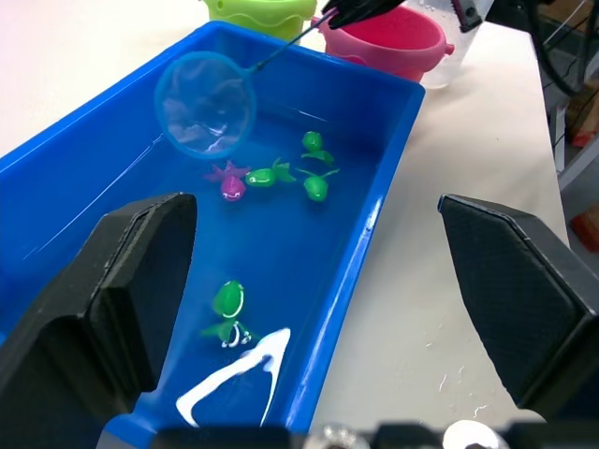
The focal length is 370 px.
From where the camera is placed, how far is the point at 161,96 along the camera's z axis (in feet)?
0.803

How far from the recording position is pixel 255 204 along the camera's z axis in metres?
0.267

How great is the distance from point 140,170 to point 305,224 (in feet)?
0.422

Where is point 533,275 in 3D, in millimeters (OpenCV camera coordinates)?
(41, 9, 64)

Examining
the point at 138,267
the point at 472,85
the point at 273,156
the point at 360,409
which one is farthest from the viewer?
the point at 472,85

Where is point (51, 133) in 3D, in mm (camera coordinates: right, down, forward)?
(-139, -52, 205)

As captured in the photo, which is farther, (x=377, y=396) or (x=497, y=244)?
(x=377, y=396)

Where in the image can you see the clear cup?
[448,58]

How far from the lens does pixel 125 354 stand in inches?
2.49

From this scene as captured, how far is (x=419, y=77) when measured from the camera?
1.139ft

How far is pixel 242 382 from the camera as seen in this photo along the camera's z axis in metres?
0.189

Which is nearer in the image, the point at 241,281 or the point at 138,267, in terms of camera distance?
the point at 138,267

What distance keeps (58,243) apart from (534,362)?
0.815 feet

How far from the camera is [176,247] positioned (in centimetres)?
8.1

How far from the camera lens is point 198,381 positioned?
0.187 metres

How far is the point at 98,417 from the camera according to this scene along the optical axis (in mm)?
62

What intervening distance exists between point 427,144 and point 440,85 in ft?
0.448

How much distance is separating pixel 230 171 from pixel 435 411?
21.1 centimetres
